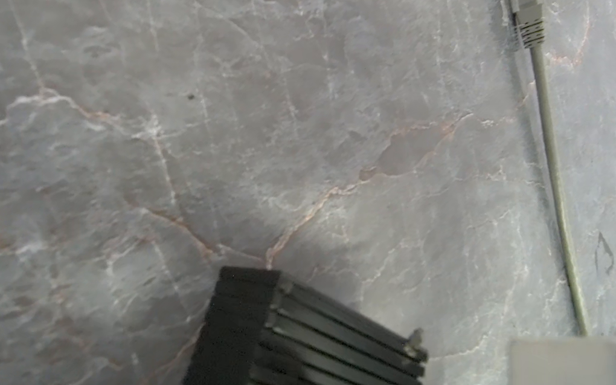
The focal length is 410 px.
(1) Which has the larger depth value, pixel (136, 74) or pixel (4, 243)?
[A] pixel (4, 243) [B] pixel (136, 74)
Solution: B
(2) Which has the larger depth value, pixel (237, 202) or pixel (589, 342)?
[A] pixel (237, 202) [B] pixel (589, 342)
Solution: A
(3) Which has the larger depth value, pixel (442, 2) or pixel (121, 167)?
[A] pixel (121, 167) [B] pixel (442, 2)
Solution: B
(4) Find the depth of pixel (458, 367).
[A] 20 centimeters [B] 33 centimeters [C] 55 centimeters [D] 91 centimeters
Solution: A
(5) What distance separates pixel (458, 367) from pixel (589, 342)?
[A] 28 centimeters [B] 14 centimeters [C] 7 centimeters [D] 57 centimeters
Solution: B
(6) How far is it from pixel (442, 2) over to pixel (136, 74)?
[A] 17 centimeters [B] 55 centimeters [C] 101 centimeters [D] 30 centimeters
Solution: A
